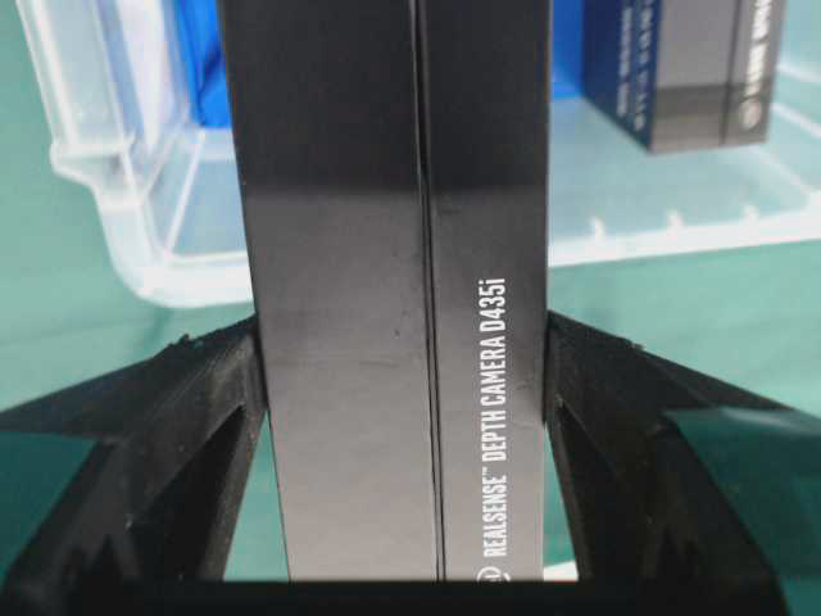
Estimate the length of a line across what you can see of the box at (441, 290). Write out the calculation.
Actual span: about 5.2 cm
Edge pixels: (253, 290), (544, 290)
Apparent span = 544 - 253 = 291 px
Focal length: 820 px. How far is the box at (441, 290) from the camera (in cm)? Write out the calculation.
Distance from the camera = focal length * actual span / apparent span = 820 * 5.2 / 291 = 14.7 cm
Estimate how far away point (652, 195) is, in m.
0.326
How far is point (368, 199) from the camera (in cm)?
13.9
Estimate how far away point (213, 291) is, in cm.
28.7
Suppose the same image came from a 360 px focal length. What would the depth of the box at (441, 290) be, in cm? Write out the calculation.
Distance from the camera = focal length * actual span / apparent span = 360 * 5.2 / 291 = 6.4 cm
